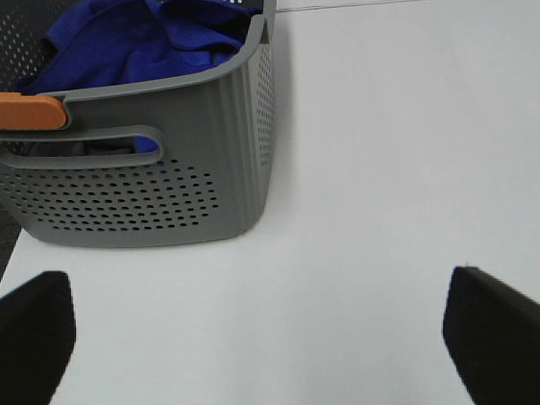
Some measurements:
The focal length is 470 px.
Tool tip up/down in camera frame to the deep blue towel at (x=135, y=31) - up
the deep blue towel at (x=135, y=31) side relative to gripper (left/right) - left
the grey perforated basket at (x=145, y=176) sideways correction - left 8.2 cm
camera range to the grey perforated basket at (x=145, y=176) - 35.6 cm
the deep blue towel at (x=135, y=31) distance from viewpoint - 49.9 cm
